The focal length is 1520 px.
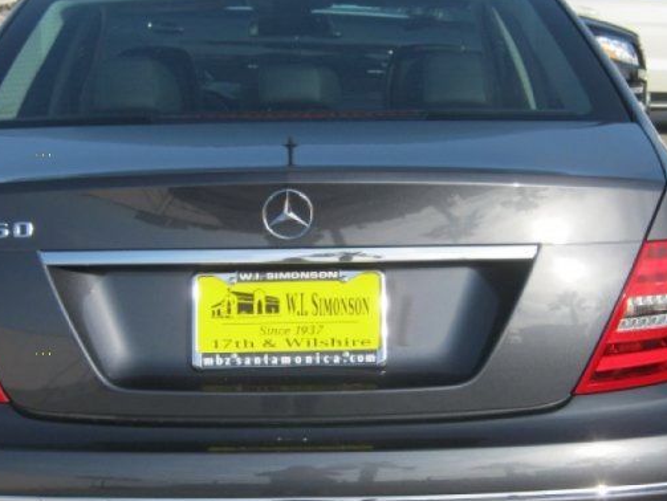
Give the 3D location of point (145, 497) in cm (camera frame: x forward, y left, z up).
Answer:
(283, 35, -46)

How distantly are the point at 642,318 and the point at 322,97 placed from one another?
1089mm

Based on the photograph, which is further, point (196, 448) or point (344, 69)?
point (344, 69)

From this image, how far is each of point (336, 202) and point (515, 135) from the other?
1.72ft

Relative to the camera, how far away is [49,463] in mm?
2861

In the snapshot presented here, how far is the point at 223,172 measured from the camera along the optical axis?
2.92 m

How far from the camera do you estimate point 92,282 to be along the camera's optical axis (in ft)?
9.50

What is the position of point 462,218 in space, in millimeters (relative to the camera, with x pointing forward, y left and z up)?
(2889, -244, 62)

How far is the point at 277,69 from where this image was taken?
3801 mm

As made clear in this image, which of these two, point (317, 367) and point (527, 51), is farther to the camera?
point (527, 51)

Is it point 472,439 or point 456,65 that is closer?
point 472,439

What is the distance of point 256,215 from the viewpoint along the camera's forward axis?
286 centimetres

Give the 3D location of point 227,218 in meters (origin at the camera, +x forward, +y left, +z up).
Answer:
(2.87, 0.20, 0.06)

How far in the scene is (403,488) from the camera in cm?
284

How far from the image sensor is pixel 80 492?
285 cm

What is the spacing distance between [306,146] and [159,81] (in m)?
0.79

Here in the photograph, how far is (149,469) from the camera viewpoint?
2.84m

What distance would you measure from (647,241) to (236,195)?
81cm

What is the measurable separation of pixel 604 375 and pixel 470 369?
27 cm

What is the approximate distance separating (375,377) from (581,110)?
0.94m

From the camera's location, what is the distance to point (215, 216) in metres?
2.87
